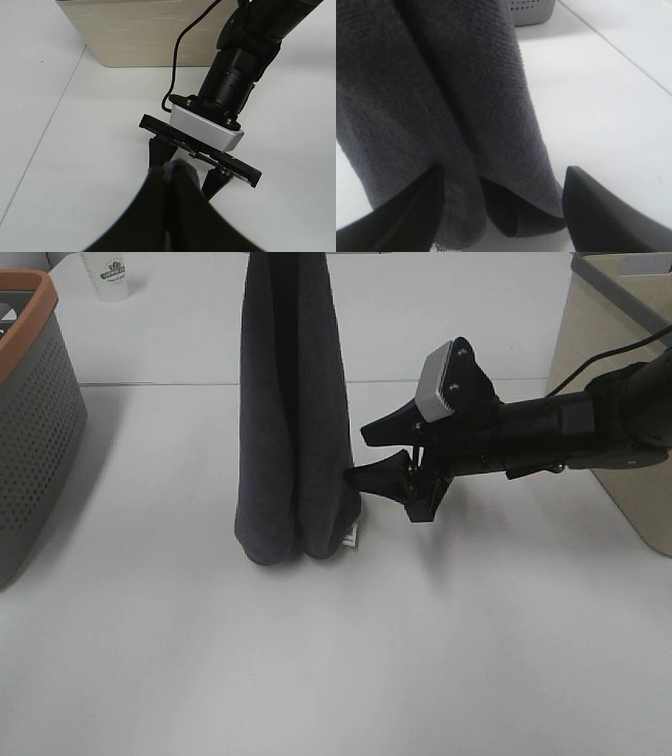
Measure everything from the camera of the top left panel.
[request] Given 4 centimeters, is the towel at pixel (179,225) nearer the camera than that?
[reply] no
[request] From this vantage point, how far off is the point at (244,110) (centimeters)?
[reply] 54.7 centimeters
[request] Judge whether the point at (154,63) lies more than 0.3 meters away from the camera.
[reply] yes
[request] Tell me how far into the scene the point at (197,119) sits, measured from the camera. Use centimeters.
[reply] 34.4 centimeters
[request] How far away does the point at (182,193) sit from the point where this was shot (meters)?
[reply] 0.095 meters
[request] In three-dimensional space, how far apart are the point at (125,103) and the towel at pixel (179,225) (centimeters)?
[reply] 53.8 centimeters
